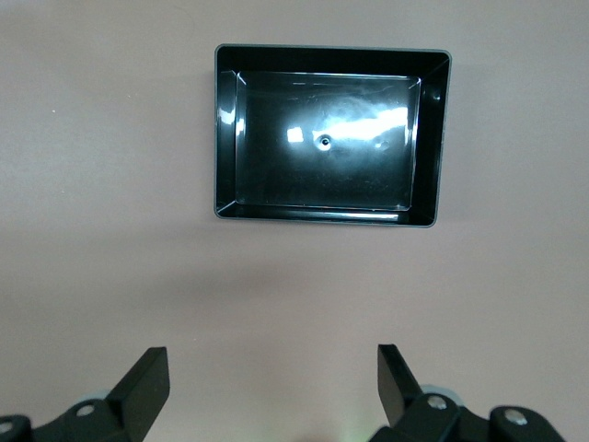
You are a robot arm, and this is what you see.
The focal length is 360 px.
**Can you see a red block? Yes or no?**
no

**Is a black box in the frame? Yes or no?**
yes

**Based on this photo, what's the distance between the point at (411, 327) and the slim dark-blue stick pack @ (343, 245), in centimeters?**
can't see any slim dark-blue stick pack

